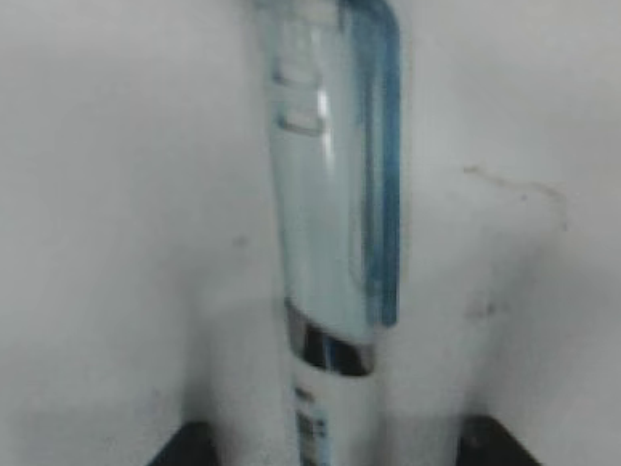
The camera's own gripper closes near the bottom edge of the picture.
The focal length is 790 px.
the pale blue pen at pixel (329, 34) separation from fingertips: 6.3 centimetres
